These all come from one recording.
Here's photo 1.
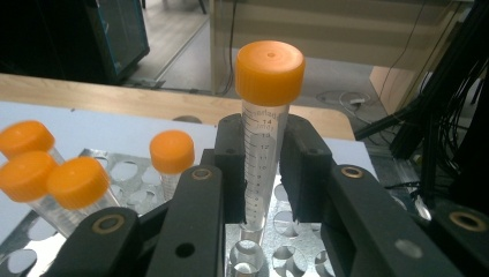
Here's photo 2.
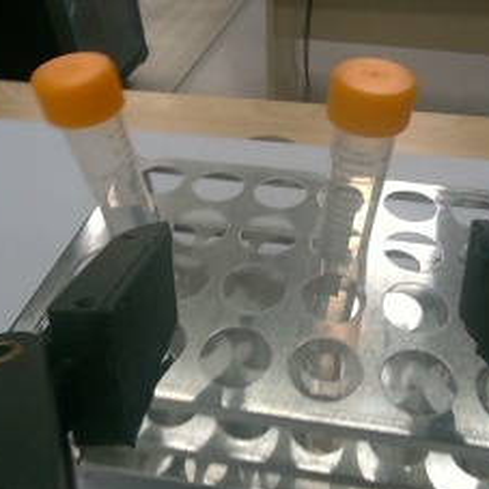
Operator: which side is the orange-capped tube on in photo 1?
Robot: left
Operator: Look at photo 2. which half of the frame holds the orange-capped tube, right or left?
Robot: left
